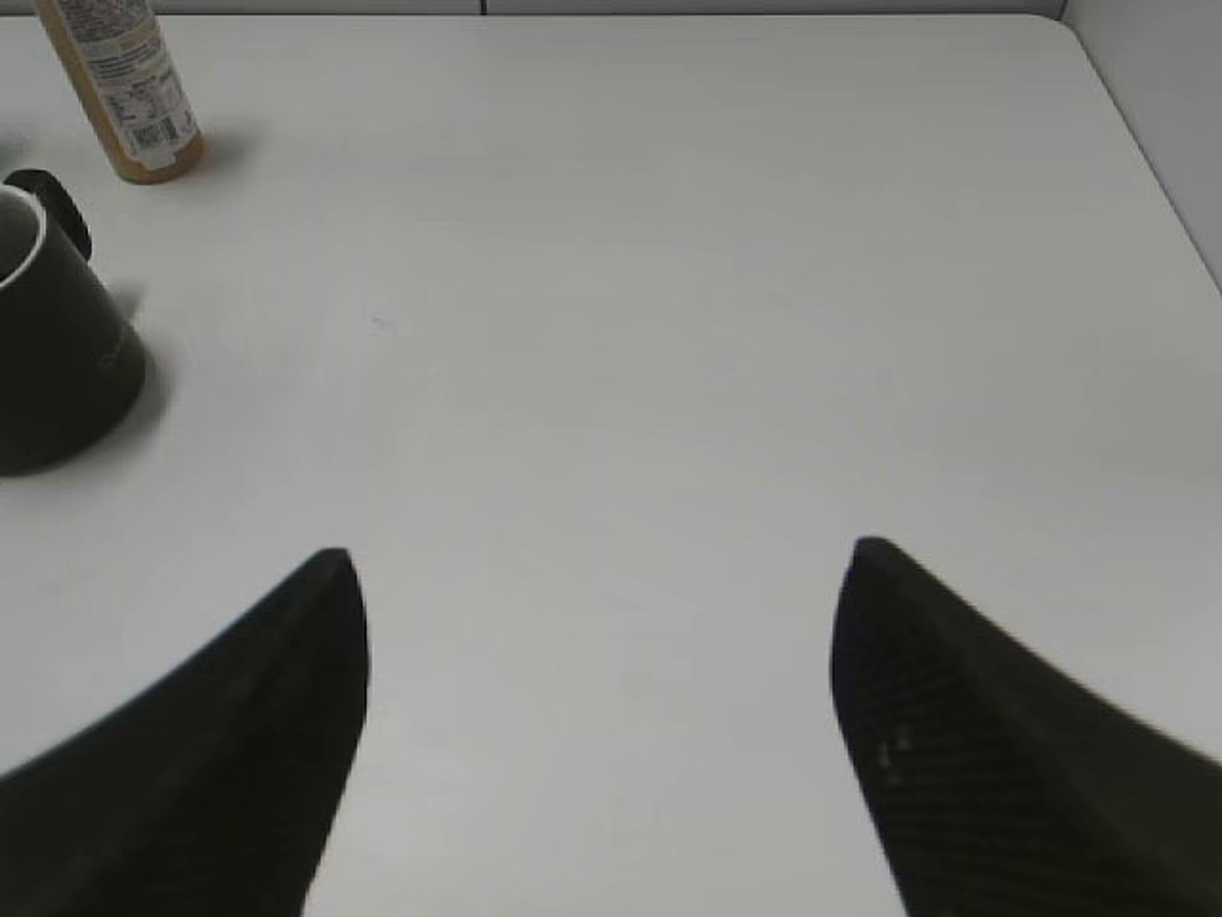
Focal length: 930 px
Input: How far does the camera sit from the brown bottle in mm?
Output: 474
